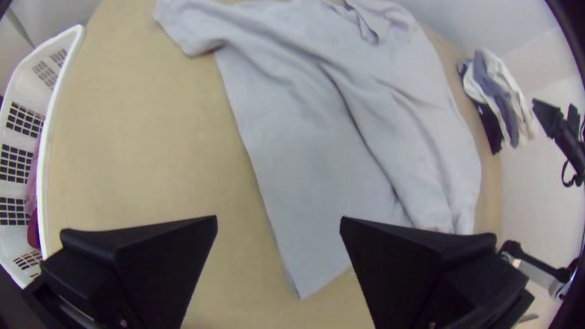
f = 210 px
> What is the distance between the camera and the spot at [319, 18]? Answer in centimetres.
The depth is 30.2 centimetres.
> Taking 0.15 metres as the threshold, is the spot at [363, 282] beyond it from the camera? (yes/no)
No
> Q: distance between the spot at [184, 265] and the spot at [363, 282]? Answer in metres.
It's about 0.076 metres.
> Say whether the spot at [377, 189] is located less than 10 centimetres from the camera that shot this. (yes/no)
No
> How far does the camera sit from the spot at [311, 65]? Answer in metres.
Somewhere near 0.282 metres.
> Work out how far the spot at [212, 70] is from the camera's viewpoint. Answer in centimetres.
I'd say 25.1 centimetres.
